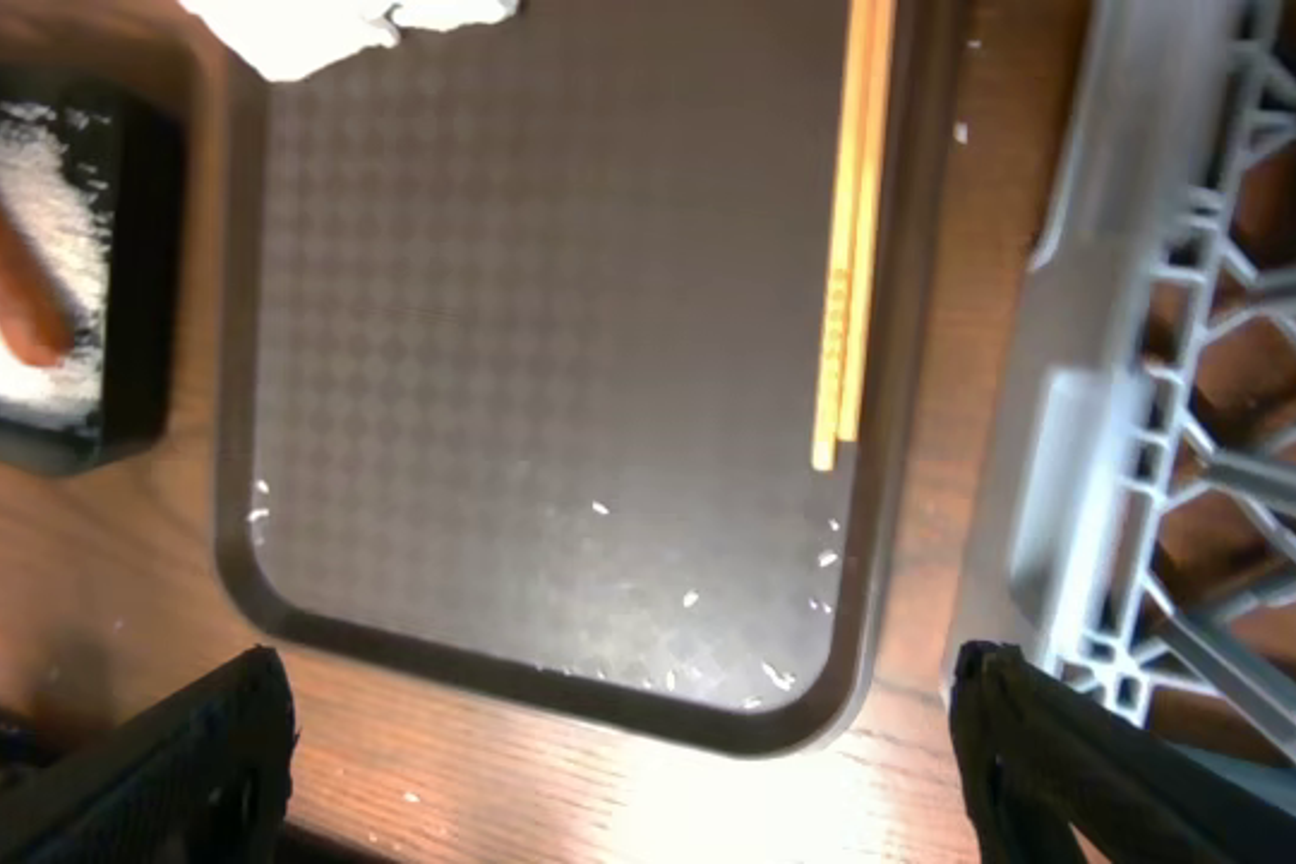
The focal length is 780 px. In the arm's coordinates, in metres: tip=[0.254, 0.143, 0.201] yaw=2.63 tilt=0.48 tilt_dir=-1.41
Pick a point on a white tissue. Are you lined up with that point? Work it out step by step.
White tissue: pixel (289, 37)
Spot straight below the gripper: (782, 492)
Offset right in the picture ≈ -0.203 m
Offset up in the picture ≈ 0.185 m
Picture right, in the arm's axes = (cos(yaw), sin(yaw)) = (cos(2.63), sin(2.63)) = (-0.872, 0.490)
Picture up, in the arm's axes = (-sin(yaw), cos(yaw)) = (-0.490, -0.872)
Move = offset right × picture right + offset up × picture up = -0.203 × (-0.872, 0.490) + 0.185 × (-0.490, -0.872) = (0.086, -0.261) m
Goal = tip + move = (0.254, 0.143) + (0.086, -0.261) = (0.340, -0.118) m
Distance to move = √(0.086² + (-0.261)²) = 0.275 m
Lined up (within 0.02 m)? 0.275 ≥ 0.02, so no
